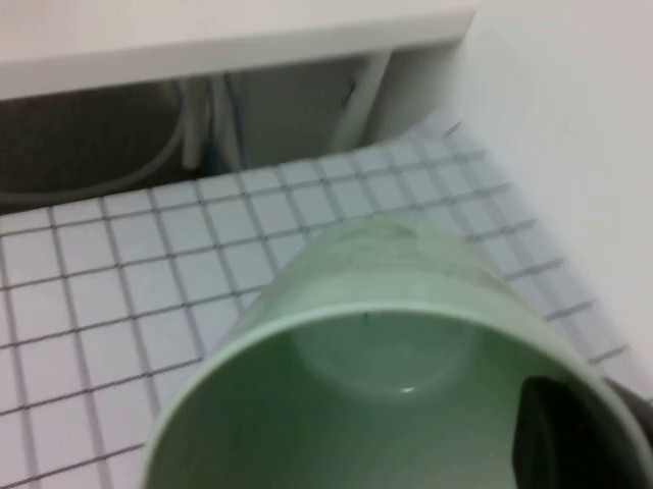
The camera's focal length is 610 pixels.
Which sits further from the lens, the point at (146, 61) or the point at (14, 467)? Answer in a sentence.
The point at (146, 61) is deeper.
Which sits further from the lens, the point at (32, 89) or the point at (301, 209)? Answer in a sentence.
The point at (301, 209) is deeper.
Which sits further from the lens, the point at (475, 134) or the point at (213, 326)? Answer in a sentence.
The point at (475, 134) is deeper.
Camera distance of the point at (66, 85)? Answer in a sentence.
It's roughly 465 millimeters from the lens.
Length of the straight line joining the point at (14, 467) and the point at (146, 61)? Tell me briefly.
Roughly 305 millimeters in a straight line.
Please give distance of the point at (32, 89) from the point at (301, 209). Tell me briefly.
Around 237 millimeters.
